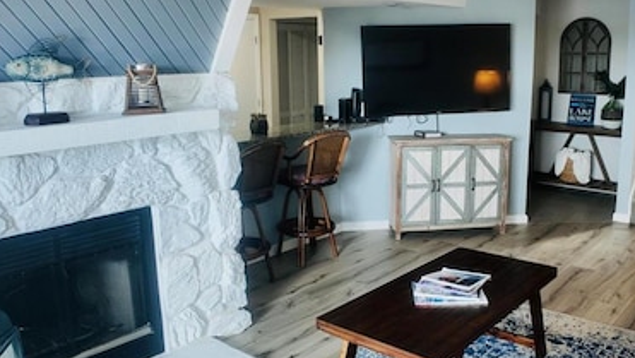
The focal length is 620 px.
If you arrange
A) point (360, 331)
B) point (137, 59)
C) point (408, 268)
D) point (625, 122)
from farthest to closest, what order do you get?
1. point (625, 122)
2. point (408, 268)
3. point (137, 59)
4. point (360, 331)

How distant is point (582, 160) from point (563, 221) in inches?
52.9

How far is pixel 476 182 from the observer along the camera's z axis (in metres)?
5.19

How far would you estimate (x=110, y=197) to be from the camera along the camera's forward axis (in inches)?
122

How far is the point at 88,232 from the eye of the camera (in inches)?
123

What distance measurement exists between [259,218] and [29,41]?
2.14m

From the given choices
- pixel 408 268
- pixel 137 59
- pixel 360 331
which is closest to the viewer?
pixel 360 331

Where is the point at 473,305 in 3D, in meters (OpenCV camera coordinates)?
(0.68, 0.55, 2.67)

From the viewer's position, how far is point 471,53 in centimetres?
517

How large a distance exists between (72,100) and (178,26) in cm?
60

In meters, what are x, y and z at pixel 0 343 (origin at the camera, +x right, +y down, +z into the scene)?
(-1.17, 0.61, 2.47)

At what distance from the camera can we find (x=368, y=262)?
4.65m

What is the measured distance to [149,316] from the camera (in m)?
3.41

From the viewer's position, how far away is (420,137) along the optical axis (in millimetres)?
5195

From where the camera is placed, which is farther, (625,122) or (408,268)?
(625,122)

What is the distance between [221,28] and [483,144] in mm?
2726

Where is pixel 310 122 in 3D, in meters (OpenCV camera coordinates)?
(-0.05, -0.49, 5.40)

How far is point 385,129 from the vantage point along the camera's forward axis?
5368mm

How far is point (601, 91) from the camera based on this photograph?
6489 millimetres

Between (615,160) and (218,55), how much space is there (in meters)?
5.01

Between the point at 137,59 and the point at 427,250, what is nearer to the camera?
the point at 137,59

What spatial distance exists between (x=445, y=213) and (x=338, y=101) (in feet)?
4.43

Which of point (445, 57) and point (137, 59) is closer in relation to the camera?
point (137, 59)
